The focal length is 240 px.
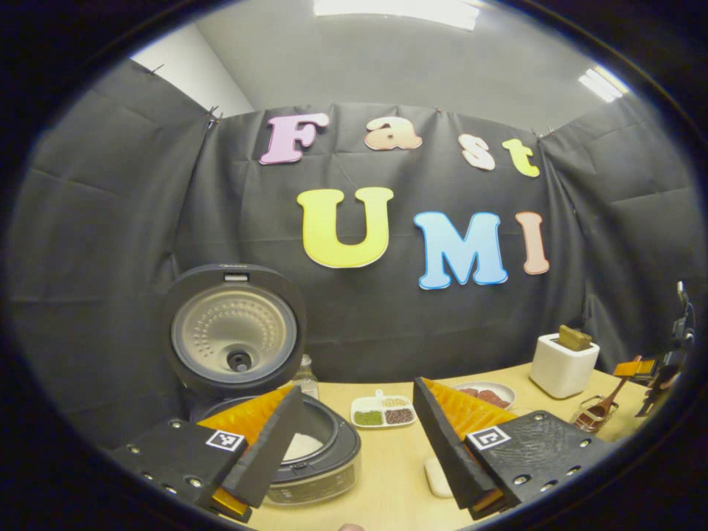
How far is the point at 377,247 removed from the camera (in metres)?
0.85

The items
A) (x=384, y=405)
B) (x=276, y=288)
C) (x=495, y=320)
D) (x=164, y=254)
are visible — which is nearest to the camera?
(x=276, y=288)

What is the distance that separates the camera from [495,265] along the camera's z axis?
2.797 feet

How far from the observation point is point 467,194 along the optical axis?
88.3cm

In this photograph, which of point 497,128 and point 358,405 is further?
point 497,128

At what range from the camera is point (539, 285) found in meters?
0.84

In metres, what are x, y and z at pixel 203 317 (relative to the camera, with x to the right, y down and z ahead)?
(-0.229, 0.089, 0.299)

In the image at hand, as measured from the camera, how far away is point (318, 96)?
2070 mm

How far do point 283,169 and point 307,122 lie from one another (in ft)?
1.15

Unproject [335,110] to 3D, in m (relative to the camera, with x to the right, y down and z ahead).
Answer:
(-0.097, -0.890, 0.950)

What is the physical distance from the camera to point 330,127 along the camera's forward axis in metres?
0.94

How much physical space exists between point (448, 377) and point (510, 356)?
1.058ft

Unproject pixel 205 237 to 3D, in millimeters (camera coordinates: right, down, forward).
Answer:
(-588, -130, 794)

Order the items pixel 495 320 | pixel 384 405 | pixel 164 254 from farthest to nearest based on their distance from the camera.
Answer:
pixel 495 320 → pixel 164 254 → pixel 384 405

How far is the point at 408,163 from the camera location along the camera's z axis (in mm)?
901

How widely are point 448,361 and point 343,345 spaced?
1.409 ft

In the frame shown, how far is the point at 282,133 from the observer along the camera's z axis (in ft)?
3.09

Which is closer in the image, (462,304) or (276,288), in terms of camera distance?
(276,288)

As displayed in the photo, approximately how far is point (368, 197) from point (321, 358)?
720mm

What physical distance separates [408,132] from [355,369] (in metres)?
1.19

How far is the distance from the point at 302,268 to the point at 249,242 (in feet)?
0.79

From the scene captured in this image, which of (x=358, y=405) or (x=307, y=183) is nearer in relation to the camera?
(x=358, y=405)

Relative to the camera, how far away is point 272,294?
13.98 inches
